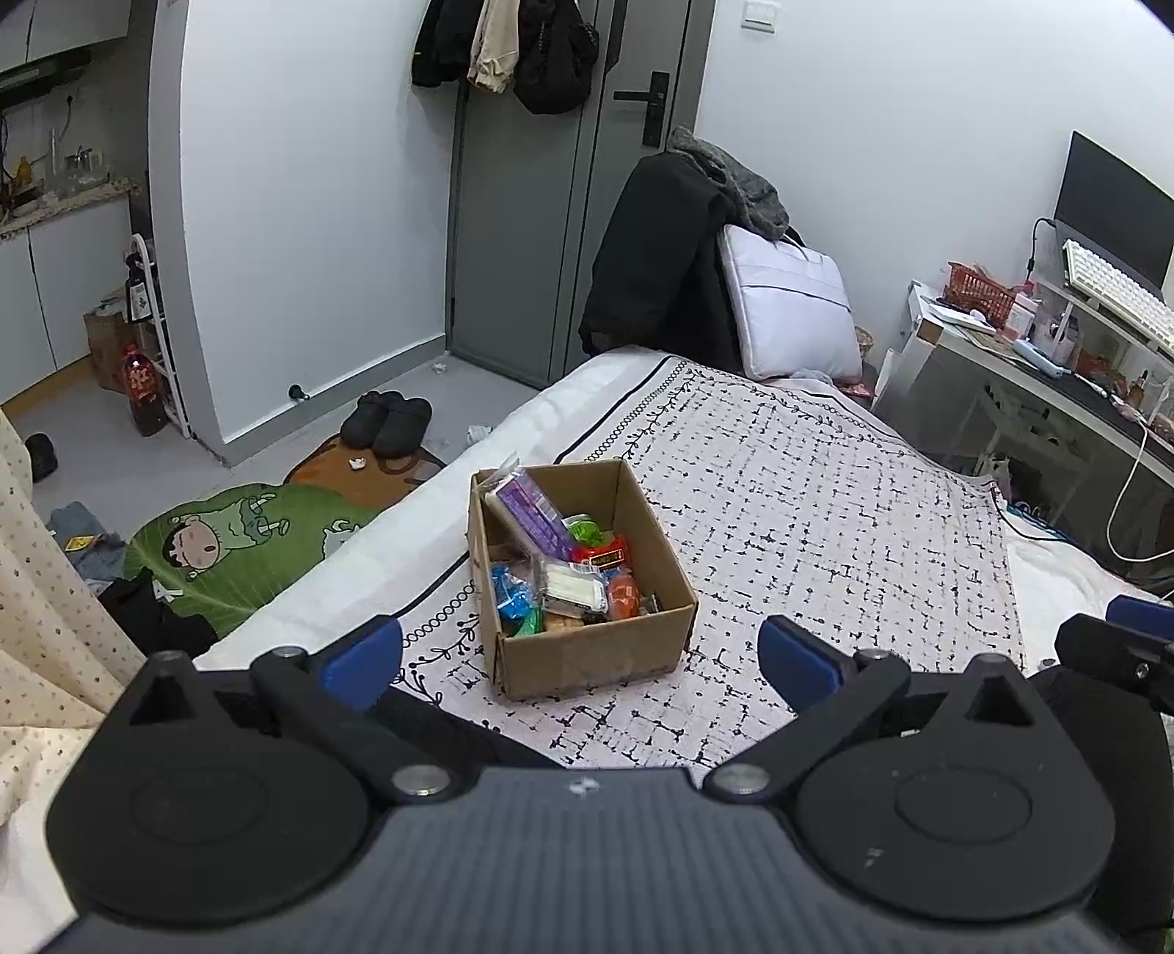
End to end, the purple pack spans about 10.3 cm.
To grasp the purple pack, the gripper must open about 4.5 cm.
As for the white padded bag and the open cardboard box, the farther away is the white padded bag.
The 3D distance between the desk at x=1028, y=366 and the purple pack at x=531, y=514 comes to 80.4 cm.
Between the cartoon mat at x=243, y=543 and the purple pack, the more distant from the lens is the cartoon mat.
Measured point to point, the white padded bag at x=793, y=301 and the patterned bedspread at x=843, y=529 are 48.1 cm apart.
